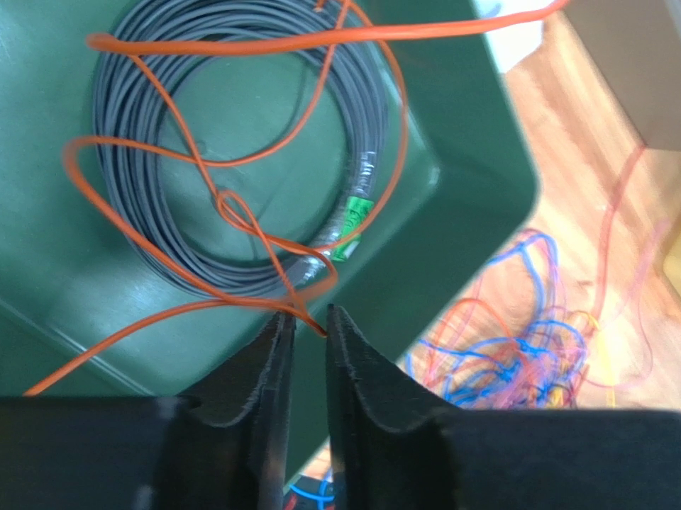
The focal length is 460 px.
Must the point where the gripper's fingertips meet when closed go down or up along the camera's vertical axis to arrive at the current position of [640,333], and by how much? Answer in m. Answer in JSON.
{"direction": "down", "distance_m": 0.053}

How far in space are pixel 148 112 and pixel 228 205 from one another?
0.046m

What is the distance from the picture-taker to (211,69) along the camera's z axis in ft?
0.550

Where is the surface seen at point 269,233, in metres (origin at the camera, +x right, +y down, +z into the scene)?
(-0.031, -0.009, 0.200)

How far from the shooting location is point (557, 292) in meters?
0.344

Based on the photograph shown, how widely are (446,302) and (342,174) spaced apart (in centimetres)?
7.3

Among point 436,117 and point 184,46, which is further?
point 436,117

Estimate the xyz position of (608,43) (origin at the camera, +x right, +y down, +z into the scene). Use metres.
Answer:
(0.150, -0.119, 0.267)

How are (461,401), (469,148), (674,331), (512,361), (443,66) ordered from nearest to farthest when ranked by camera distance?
(443,66) → (469,148) → (461,401) → (512,361) → (674,331)

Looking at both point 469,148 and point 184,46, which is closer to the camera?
point 184,46

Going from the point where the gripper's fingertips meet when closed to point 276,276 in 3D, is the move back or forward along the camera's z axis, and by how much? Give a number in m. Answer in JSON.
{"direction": "forward", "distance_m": 0.057}

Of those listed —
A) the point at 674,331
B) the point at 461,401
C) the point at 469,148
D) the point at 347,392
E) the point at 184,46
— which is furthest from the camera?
the point at 674,331

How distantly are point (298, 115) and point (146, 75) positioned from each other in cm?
6.2

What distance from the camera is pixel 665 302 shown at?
45.3 cm

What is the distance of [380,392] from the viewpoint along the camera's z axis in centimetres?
8.0

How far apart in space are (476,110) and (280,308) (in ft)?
0.392

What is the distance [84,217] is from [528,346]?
30.3cm

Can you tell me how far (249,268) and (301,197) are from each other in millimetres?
39

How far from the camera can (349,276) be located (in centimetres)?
22.8

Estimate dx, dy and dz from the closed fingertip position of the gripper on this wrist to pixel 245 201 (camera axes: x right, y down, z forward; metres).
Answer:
(-0.030, -0.043, 0.041)

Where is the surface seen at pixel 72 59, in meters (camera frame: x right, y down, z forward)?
(-0.087, -0.064, 0.144)

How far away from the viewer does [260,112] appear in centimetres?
18.3

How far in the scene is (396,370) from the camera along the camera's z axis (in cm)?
9.1

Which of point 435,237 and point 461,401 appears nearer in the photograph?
point 435,237

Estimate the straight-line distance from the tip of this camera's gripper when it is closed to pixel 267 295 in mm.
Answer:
64

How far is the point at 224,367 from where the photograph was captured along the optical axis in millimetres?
92

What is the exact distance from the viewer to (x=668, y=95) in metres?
0.283
